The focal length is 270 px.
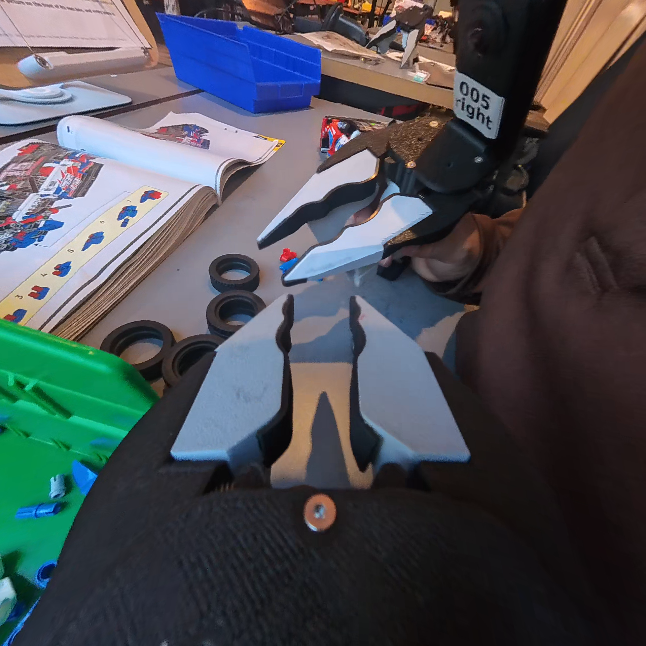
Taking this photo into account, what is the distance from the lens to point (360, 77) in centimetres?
68.6

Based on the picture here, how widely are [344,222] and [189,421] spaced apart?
185 mm

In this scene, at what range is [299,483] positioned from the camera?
15.4cm

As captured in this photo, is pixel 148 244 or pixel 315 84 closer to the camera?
pixel 148 244

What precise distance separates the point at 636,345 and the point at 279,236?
18.5 centimetres

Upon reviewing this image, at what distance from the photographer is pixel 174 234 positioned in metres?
0.257

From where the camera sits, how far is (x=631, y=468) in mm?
102

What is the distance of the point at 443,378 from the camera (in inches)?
3.29

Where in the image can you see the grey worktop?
[387,310]

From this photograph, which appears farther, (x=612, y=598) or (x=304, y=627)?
(x=612, y=598)

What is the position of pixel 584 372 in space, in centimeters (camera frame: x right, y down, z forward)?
(12.3, 2.4, 12.8)

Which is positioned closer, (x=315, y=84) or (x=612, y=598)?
(x=612, y=598)

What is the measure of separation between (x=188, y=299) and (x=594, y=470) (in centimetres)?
26.5

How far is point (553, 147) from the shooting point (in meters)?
1.032

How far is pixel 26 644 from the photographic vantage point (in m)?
0.040

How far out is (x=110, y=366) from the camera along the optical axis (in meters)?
0.075

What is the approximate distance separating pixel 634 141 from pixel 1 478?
357 mm

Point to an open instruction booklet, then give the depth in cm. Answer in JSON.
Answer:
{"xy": [105, 216], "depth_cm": 22.9}

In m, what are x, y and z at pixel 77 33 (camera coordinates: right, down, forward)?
(-0.333, -0.393, 0.368)

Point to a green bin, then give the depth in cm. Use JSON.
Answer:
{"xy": [70, 384], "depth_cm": 8.7}
